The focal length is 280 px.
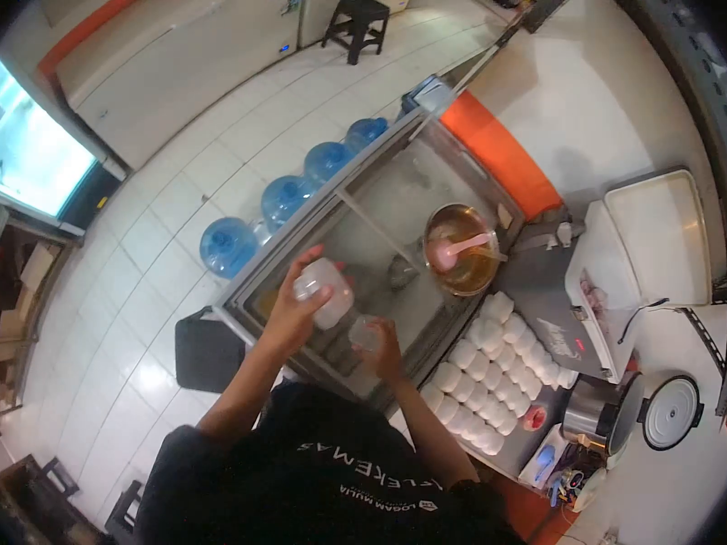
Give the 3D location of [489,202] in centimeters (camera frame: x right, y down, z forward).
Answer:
(44.8, -24.8, 89.1)

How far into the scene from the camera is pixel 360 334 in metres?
0.66

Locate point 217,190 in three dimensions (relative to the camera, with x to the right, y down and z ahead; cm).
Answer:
(-84.9, -48.2, 141.1)

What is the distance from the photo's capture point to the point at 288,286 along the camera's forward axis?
369 mm

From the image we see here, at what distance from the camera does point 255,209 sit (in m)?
1.45

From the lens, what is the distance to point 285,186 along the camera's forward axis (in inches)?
42.24

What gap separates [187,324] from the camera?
89.4 cm

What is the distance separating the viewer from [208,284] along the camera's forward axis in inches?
51.29

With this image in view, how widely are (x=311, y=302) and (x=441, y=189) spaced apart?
819mm

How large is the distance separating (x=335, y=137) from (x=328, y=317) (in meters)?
1.59

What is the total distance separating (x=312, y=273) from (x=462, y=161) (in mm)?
763

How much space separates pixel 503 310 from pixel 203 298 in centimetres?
137.8

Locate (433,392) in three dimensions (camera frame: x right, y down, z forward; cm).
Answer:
(20.0, 33.8, 72.0)

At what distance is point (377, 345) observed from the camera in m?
0.62

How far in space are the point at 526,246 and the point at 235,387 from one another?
0.84 m

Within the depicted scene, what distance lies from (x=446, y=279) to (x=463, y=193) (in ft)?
1.28

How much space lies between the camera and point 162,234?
1.30 m

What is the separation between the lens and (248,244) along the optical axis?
127.4 cm
